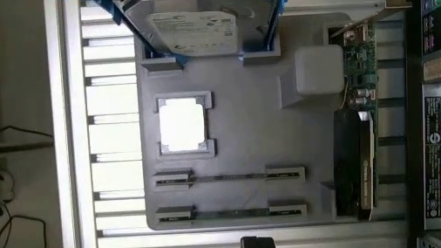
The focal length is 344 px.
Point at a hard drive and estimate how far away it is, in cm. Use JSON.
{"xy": [198, 21], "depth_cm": 23.9}
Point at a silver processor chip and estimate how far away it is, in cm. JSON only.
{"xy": [184, 125], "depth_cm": 33.2}
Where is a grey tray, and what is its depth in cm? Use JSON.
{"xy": [241, 131], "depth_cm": 34.4}
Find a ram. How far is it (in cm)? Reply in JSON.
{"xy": [230, 211], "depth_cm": 34.8}
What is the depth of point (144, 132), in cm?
34.7
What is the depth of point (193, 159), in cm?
34.5
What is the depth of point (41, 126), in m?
1.21
